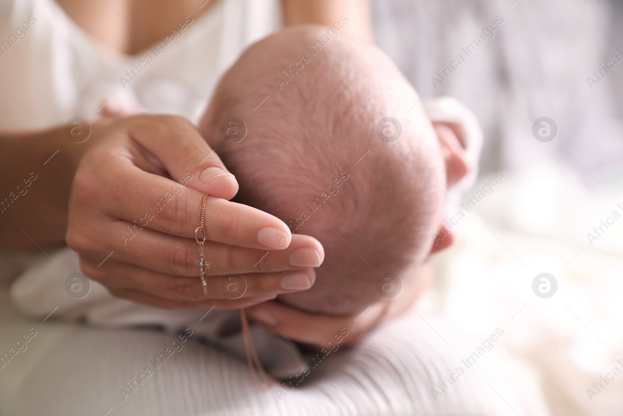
Along its longest axis, the gold cross pendant measures 2 centimetres.
